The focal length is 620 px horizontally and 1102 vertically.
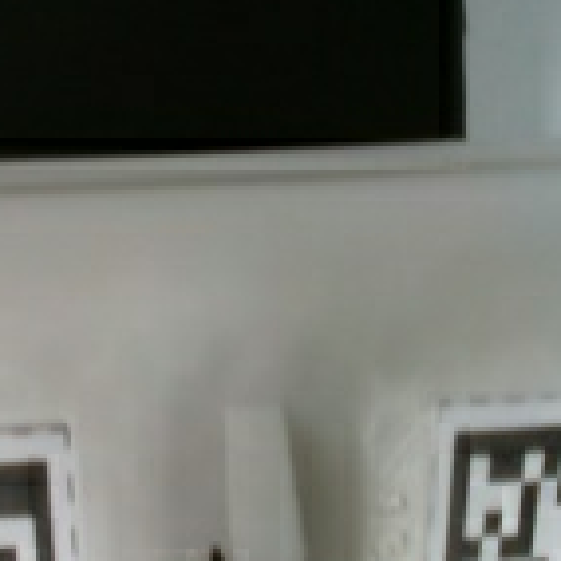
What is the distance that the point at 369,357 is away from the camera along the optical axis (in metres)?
0.082

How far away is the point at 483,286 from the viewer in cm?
8.1

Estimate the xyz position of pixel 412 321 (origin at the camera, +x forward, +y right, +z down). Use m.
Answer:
(0.081, 0.017, 0.003)

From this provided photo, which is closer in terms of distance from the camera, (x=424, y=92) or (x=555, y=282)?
(x=555, y=282)

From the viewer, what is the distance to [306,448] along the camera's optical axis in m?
0.083

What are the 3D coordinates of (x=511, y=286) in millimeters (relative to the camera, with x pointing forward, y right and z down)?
(82, 29, 0)

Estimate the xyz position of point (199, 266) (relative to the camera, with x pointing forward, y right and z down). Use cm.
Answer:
(7.6, -1.0, -0.1)

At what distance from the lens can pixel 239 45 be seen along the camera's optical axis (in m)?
0.107

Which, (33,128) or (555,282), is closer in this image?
(555,282)

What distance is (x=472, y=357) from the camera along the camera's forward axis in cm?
8.3

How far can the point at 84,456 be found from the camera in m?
0.079

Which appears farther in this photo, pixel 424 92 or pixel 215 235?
pixel 424 92

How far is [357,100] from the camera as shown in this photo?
4.40 inches

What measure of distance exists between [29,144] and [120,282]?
0.140 feet

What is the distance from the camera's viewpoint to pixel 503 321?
8.3 cm

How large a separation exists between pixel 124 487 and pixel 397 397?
3.6cm

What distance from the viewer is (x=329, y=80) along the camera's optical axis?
0.110 meters

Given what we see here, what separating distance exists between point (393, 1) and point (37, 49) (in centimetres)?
6.1

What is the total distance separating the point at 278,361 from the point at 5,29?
5.9 cm

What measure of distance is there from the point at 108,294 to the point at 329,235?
28 millimetres
